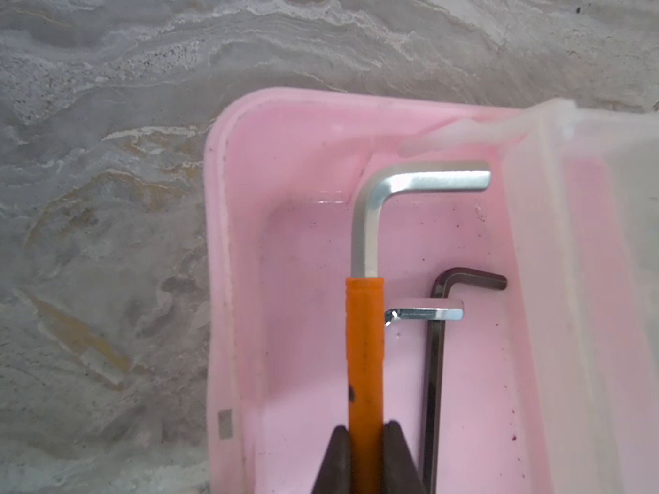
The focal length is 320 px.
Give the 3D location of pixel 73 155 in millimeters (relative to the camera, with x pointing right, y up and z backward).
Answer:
(-119, 40, -166)

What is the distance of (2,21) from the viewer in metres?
0.176

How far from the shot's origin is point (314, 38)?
0.199 m

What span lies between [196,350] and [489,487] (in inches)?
6.44

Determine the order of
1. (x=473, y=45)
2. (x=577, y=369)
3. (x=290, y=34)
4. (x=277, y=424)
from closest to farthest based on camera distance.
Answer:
(x=577, y=369) < (x=277, y=424) < (x=290, y=34) < (x=473, y=45)

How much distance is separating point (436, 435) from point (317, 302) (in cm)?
8.8

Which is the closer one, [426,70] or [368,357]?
[368,357]

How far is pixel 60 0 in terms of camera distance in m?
0.182

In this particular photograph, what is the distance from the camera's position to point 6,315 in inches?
5.83

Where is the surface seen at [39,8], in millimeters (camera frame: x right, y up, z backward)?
(-141, 110, -180)

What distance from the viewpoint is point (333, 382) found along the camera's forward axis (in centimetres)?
15.4

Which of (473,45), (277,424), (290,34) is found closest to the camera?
(277,424)

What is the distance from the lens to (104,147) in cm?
16.9

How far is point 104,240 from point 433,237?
6.49 inches

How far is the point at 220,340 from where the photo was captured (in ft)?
0.291

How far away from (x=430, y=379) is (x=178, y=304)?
0.422 feet

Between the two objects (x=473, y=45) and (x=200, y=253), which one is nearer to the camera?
(x=200, y=253)

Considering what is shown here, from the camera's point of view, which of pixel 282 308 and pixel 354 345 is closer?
pixel 354 345

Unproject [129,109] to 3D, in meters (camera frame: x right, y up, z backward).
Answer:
(-0.099, 0.064, -0.175)

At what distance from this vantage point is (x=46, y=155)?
165mm

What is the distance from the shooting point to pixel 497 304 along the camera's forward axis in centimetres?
17.6

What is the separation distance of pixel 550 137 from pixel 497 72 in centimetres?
16.2

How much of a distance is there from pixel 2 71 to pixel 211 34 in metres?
0.095
